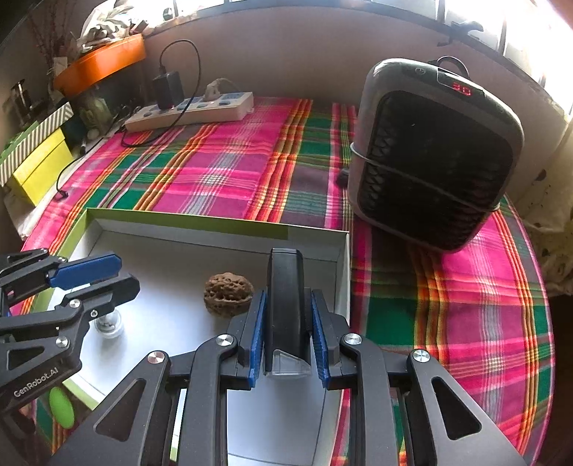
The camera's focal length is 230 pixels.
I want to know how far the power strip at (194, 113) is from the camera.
30.8 cm
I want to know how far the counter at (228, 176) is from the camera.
22.5 cm
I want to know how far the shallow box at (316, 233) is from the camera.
13.8 cm
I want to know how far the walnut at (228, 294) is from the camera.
12.1 cm
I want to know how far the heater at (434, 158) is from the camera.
10.9 cm
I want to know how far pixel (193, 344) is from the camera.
12.5 cm
